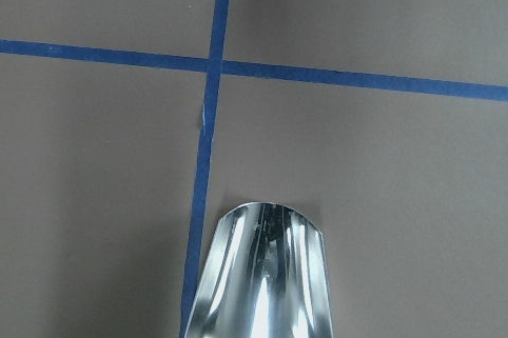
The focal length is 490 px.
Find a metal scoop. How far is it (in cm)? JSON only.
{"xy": [258, 337], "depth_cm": 32.5}
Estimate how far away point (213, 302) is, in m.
0.334
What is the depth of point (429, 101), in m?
0.342
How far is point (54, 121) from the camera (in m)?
0.363
